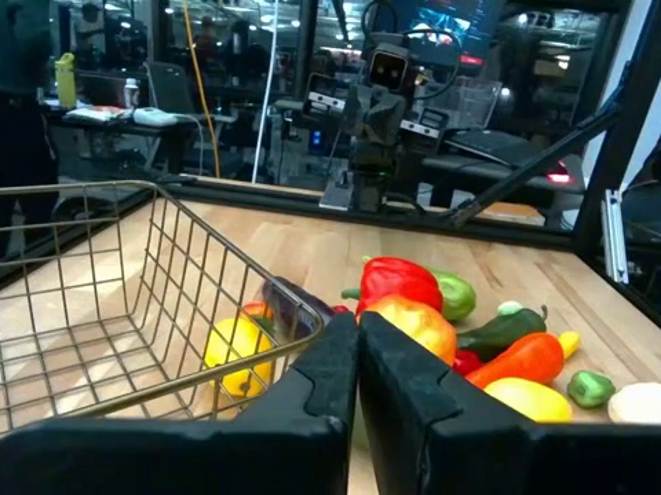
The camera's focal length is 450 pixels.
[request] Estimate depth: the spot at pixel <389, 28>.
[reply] 40.3 inches
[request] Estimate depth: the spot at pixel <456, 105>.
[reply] 41.5 inches
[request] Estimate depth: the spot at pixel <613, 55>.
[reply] 124.6 inches
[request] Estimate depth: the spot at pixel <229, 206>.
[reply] 29.6 inches
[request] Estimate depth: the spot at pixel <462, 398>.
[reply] 2.5 inches
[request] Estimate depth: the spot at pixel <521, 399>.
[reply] 12.0 inches
